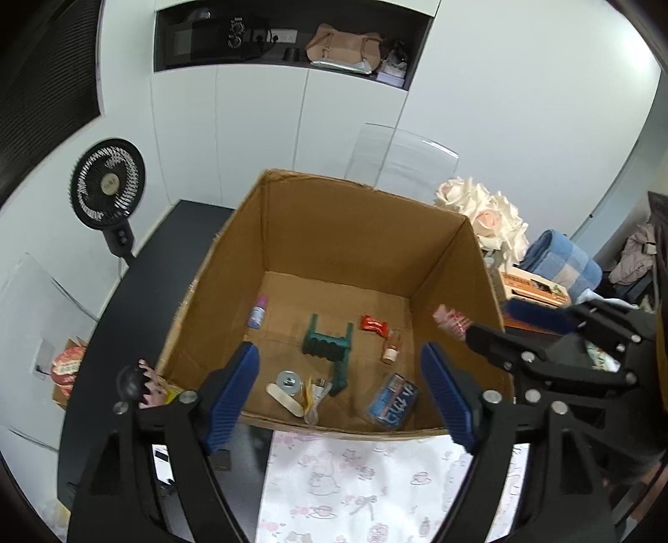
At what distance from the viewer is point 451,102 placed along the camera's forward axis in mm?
833

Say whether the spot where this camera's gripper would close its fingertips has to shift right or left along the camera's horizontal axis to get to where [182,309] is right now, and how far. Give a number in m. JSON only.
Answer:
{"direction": "left", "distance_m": 0.117}

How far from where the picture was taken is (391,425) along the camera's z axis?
0.304 meters

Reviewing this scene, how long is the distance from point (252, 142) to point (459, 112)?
974 millimetres

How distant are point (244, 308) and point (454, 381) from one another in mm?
332

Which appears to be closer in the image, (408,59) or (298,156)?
(408,59)

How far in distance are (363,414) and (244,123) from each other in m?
1.232

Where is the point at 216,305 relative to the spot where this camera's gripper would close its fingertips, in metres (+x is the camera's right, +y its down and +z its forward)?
(-0.131, -0.003, 0.120)

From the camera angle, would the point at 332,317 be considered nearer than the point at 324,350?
No

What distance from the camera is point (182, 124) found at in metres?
0.966

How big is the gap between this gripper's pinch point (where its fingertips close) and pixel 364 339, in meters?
0.292

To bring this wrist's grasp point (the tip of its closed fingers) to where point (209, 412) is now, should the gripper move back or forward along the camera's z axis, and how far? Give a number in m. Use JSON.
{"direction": "back", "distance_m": 0.062}

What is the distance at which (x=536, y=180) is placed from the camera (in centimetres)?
101.9

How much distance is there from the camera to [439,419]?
278 mm

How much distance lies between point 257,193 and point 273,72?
921mm

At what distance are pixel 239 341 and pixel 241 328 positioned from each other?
0.069 feet

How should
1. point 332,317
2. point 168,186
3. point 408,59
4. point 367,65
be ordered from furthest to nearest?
point 168,186 → point 367,65 → point 408,59 → point 332,317

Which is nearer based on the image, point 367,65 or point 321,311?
point 321,311

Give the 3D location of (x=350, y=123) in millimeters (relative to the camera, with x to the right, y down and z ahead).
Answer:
(47, -669, 982)

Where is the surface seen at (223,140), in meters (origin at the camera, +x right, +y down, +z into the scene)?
(-0.586, -0.678, 1.063)

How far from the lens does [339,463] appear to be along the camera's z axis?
0.962ft

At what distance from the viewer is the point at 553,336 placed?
0.527 m

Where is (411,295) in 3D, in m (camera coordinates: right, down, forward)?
(0.135, 0.037, 0.474)

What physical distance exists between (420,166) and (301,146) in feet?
1.825

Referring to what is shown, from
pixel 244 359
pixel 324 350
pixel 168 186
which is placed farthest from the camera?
pixel 168 186

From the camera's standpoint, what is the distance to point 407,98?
2.830 ft

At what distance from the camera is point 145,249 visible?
437mm
